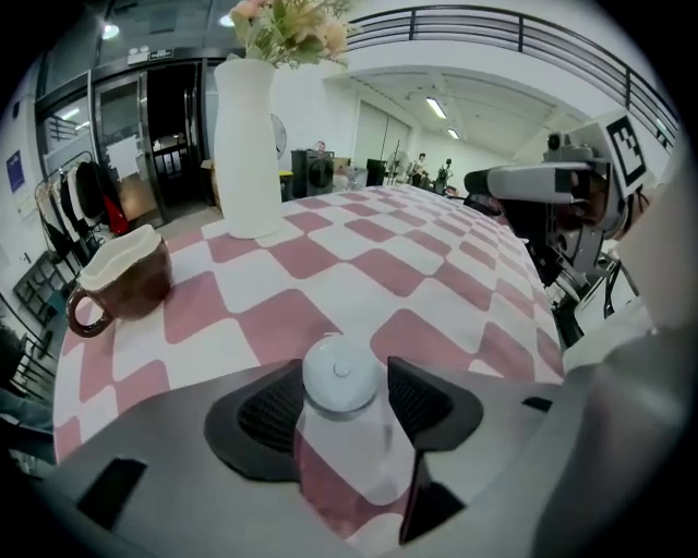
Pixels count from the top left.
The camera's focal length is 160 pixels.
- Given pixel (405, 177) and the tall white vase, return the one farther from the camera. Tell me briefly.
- pixel (405, 177)
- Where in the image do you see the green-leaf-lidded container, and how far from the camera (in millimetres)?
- I can't tell, because I don't see any green-leaf-lidded container.
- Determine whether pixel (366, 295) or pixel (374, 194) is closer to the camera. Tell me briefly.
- Pixel (366, 295) is in front.
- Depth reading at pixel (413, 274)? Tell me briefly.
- It's roughly 199 mm from the lens.
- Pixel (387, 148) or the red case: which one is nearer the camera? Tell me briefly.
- This image doesn't seem to have a red case in it.
